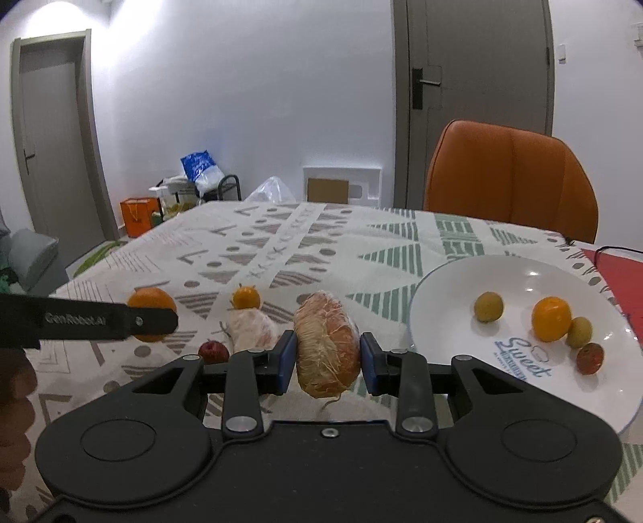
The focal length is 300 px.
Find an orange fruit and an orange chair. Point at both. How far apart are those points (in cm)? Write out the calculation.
Orange fruit: at (246, 297), depth ~ 25.4 cm
Orange chair: at (510, 177), depth ~ 62.3 cm
Difference across the image ~ 57.4 cm
Depth difference = 62.3 - 25.4 = 36.9 cm
Distance = sqrt(difference across the image**2 + depth difference**2) = sqrt(57.4**2 + 36.9**2) = 68.2 cm
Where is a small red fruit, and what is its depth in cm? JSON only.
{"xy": [214, 351], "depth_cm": 20.1}
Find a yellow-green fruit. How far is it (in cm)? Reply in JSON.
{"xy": [488, 307], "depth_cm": 22.3}
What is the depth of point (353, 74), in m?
1.38
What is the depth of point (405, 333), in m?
0.23
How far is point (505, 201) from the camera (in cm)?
63.7
